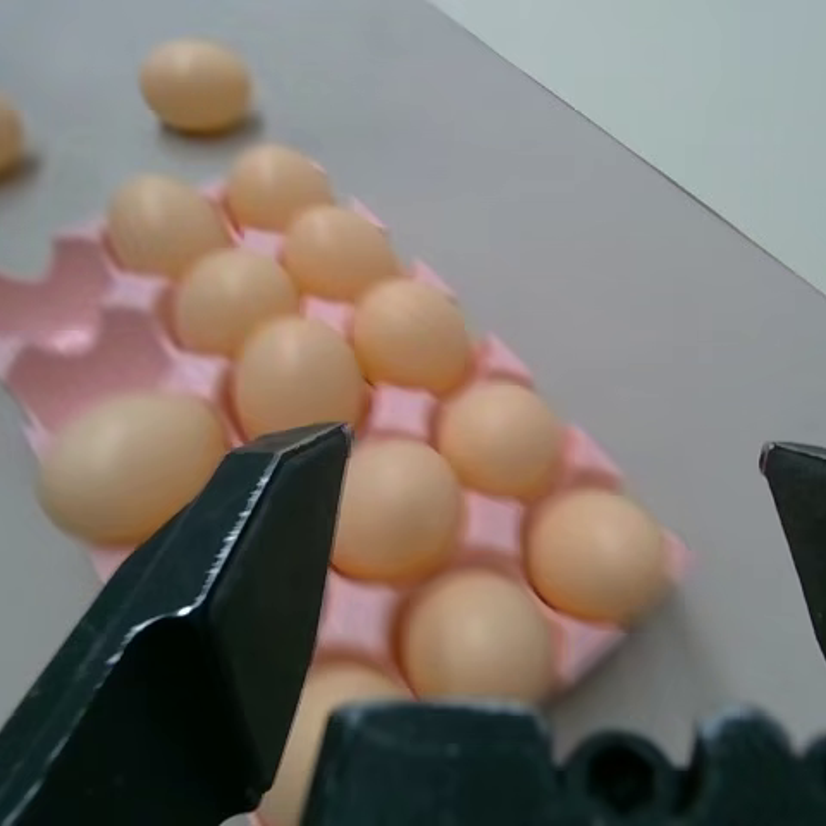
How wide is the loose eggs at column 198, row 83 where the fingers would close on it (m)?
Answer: 0.052 metres
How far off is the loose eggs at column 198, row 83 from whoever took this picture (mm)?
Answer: 319 millimetres
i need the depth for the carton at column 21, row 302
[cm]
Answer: 24.4 centimetres
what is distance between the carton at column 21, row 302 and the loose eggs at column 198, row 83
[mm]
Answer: 141 millimetres
